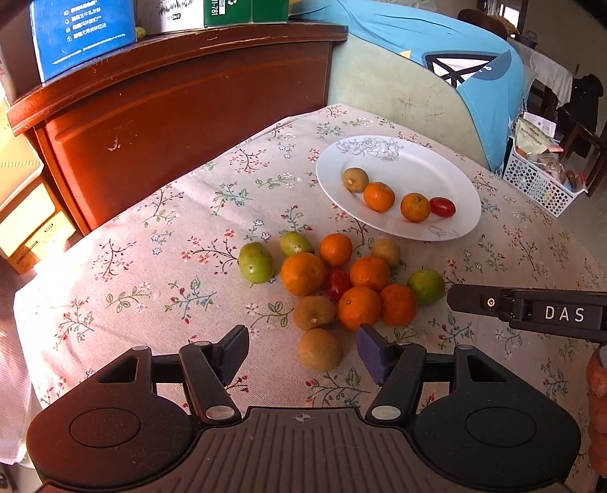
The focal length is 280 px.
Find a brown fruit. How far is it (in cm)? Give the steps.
Location: (321, 350)
Opposite edges: (298, 350), (343, 350)
Size in pixels = 343 - 298 = 45 px
True size ≈ 2.9 cm
Depth = focal length · true size / size in pixels = 280 · 2.9 / 45 = 18.0 cm
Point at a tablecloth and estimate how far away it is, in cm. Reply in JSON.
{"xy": [152, 266], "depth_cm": 22.7}
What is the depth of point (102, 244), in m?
0.238
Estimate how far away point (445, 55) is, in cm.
29.2
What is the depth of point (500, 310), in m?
0.132
